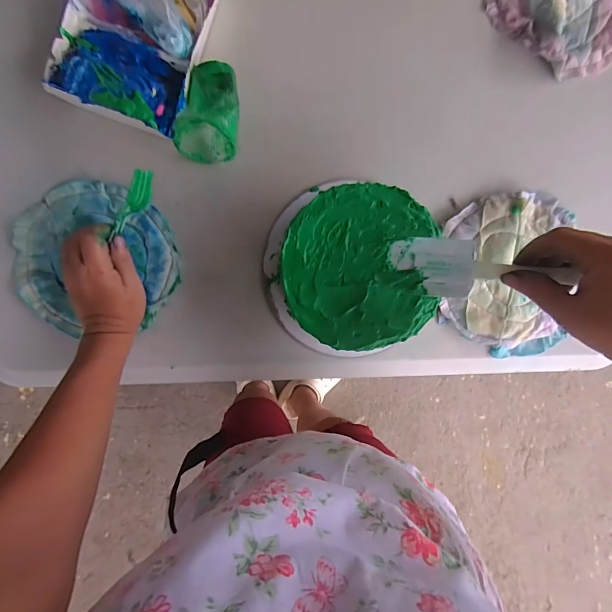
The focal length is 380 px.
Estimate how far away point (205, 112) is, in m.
0.354
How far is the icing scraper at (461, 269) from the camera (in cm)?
29.6
